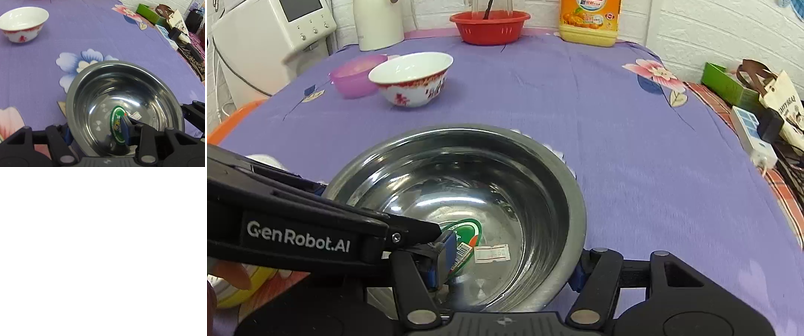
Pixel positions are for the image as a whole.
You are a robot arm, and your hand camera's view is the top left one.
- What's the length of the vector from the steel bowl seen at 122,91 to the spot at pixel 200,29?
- 154.7 centimetres
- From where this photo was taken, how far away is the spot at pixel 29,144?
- 7.0 centimetres
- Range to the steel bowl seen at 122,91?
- 18.1 centimetres
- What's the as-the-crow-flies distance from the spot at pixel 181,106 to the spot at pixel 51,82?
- 19.7 centimetres
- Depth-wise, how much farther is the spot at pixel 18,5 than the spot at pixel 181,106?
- 19.2 centimetres
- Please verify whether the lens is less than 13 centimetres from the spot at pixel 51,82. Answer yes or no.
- no
